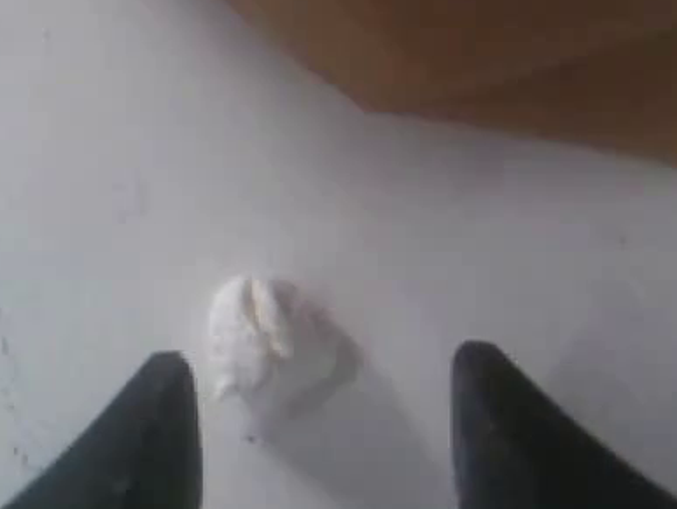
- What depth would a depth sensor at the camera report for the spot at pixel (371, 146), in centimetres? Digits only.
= 15.5
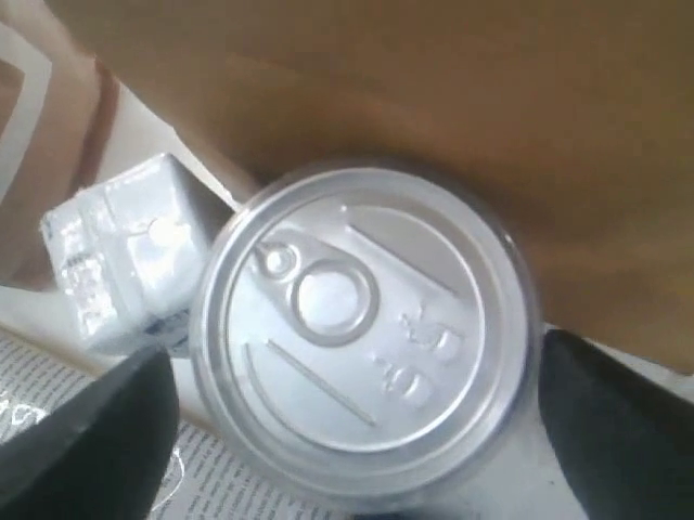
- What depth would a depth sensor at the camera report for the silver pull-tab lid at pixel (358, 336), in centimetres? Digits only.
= 11.0
